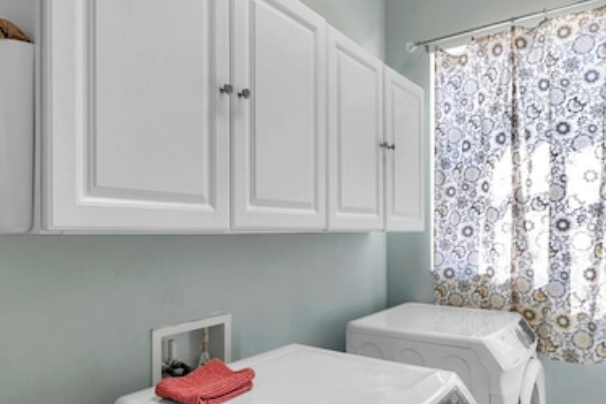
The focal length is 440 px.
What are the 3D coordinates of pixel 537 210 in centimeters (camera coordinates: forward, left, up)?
(216, -121, -5)

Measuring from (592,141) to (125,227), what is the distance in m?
2.11

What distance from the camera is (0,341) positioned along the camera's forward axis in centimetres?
110

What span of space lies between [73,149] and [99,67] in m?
0.18

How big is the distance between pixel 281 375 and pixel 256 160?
670 millimetres

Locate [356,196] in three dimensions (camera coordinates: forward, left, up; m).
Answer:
(1.79, -0.23, 0.02)

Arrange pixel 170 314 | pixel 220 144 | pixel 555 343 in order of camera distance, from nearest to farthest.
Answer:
pixel 220 144
pixel 170 314
pixel 555 343

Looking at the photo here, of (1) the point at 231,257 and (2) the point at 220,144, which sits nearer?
(2) the point at 220,144

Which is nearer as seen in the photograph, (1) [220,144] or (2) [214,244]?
(1) [220,144]

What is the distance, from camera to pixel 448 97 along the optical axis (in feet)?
8.34

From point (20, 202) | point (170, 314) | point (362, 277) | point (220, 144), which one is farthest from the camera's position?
point (362, 277)

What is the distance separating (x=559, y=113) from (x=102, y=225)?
7.03 ft

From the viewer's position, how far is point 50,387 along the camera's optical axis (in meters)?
1.17

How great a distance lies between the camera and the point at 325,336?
2110 mm

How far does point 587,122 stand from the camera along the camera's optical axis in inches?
81.1

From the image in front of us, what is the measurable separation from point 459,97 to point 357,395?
191cm

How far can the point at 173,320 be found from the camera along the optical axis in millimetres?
1469

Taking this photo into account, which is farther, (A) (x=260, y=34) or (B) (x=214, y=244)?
(B) (x=214, y=244)

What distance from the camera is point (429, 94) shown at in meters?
2.65

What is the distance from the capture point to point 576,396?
2022 millimetres

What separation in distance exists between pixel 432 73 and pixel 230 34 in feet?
5.72

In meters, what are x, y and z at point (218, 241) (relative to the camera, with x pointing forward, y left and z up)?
(1.65, 0.30, -0.15)

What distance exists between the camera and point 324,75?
1622 millimetres
